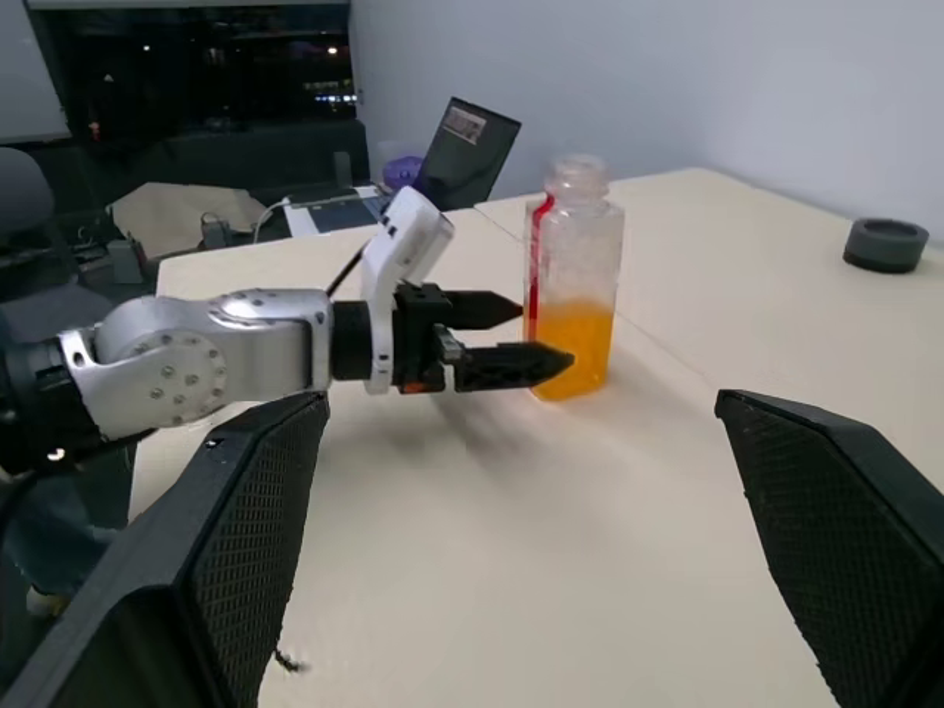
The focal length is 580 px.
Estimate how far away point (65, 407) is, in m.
0.265
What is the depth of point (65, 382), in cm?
26.3
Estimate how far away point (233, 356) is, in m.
0.295
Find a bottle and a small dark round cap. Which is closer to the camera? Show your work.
Bottle: pixel (575, 229), depth ≈ 34.2 cm
Small dark round cap: pixel (882, 244), depth ≈ 55.6 cm
Depths: 34.2 < 55.6
Closer: bottle
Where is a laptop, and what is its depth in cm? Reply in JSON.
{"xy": [474, 140], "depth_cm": 113.0}
